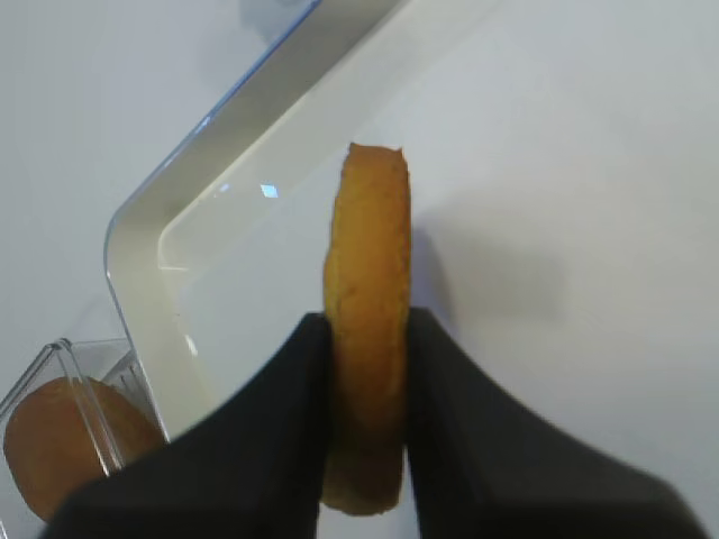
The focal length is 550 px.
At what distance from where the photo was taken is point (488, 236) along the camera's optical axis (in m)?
0.20

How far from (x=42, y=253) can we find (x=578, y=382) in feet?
1.10

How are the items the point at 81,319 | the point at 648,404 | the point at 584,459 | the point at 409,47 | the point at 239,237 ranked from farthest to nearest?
the point at 81,319
the point at 239,237
the point at 409,47
the point at 648,404
the point at 584,459

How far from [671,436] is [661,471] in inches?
0.47

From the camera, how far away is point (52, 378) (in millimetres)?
277

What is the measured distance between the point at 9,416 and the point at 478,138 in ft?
0.92

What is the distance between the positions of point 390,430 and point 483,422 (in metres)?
0.04

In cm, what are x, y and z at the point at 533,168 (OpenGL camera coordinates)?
(5.9, 2.6, -19.0)

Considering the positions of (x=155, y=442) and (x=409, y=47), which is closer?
(x=409, y=47)

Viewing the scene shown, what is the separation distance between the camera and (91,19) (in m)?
0.33

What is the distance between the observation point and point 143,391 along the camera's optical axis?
28.7cm

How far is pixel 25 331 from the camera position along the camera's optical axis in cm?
37.8

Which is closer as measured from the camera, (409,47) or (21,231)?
(409,47)

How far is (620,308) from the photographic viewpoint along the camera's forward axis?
0.18 meters

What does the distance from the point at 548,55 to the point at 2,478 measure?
404 mm

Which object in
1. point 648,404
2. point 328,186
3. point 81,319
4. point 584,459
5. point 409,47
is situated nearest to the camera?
point 584,459

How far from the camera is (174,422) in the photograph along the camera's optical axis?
0.885ft

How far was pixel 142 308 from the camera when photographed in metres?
0.29

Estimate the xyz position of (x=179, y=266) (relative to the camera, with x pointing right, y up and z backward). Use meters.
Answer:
(-0.096, -0.012, -0.291)

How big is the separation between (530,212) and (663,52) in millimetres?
62

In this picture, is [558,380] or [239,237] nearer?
[558,380]

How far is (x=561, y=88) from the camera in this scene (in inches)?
7.25

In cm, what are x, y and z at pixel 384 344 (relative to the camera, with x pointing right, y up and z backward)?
(0.5, -1.9, -10.5)
